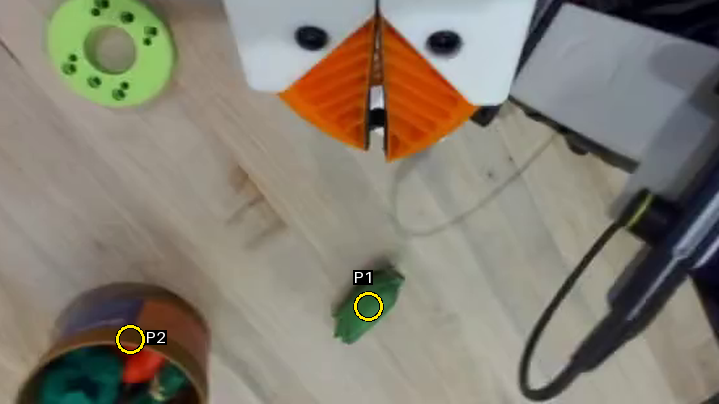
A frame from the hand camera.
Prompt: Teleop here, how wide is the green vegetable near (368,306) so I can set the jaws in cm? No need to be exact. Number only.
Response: 4

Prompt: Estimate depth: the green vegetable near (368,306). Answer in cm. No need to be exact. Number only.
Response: 48

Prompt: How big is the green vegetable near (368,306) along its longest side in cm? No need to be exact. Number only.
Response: 9

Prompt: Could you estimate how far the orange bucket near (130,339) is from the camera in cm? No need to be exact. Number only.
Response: 37

